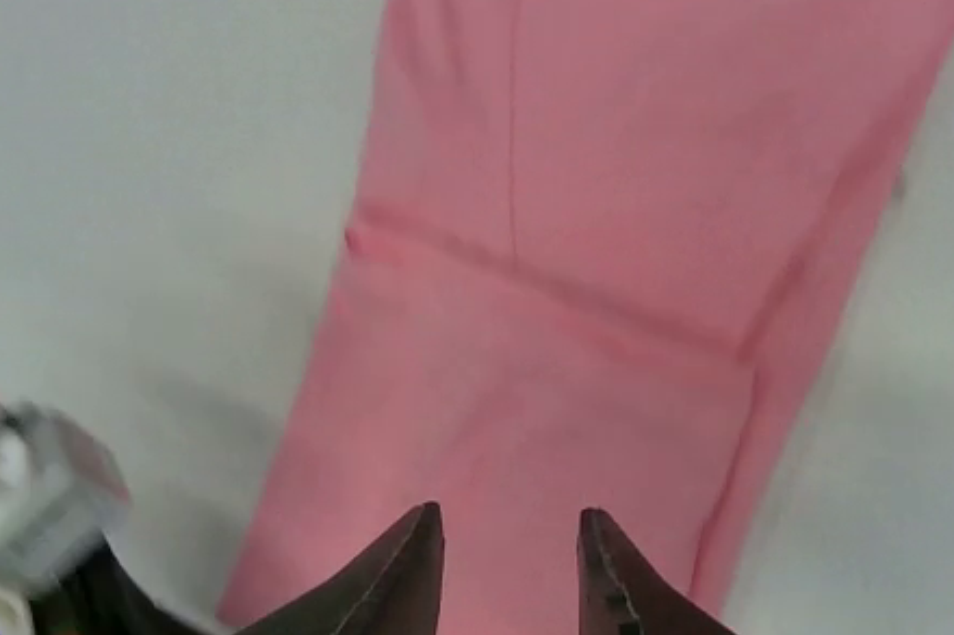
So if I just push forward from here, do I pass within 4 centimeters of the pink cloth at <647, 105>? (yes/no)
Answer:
no
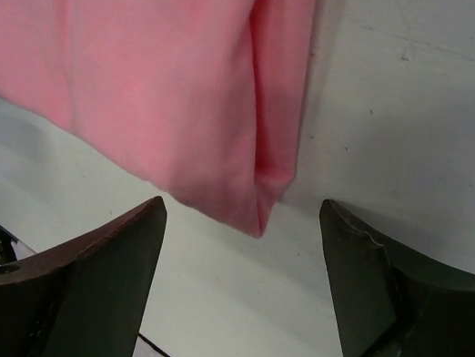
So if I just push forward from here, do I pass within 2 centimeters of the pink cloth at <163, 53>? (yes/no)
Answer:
no
